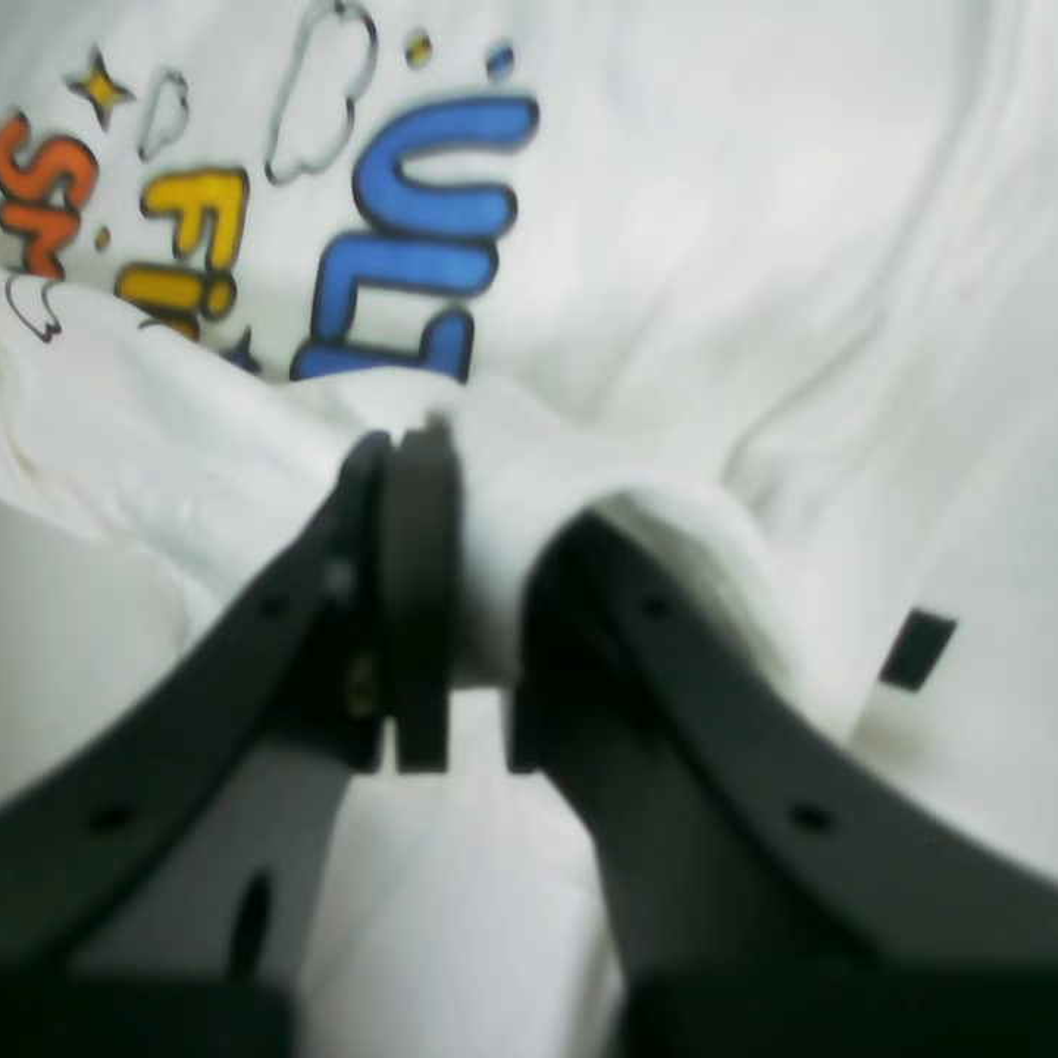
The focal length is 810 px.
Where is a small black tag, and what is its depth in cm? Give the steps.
Location: (926, 634)
Edge pixels: (899, 686), (935, 614)
Span in the image = √((935 - 899)² + (686 - 614)²) = 80 px
Real span ≈ 1.7 cm
Distance = focal length · real span / span in the image = 810 · 1.7 / 80 = 17.2 cm
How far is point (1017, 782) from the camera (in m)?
0.158
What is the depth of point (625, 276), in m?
0.216
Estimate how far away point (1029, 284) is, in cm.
16.9
